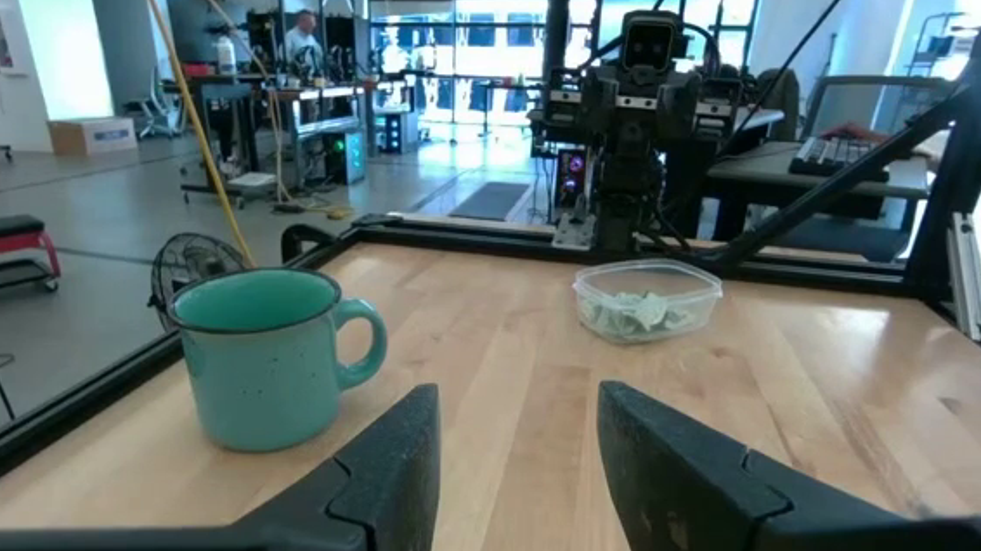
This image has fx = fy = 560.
the mug at (234, 304) width estimate: 14 cm
range to the mug at (234, 304): 41 cm
the handle at (352, 375) distance from the mug at (234, 304): 10 cm
